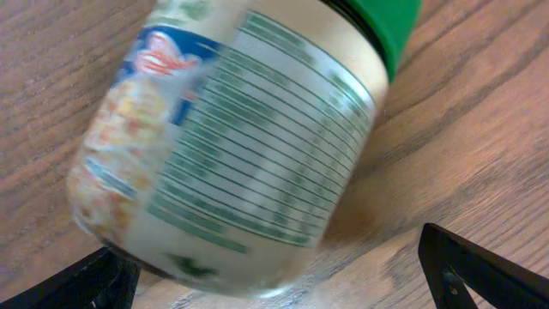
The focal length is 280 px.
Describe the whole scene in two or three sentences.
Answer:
A blurry, close-up container with a green lid and a white label covered in rows of green print sits on a brown wood-grain surface. Part of its label shows blue, red and yellowish artwork. Black gripper fingers poke in at the bottom left and bottom right corners.
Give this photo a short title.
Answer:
Labelled Container on Wood
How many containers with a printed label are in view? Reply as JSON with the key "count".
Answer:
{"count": 1}
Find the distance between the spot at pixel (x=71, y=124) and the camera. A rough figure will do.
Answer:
approx. 12 centimeters
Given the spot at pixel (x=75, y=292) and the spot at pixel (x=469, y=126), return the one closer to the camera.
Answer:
the spot at pixel (x=75, y=292)
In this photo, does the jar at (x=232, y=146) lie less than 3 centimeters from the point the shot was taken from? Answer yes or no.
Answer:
no
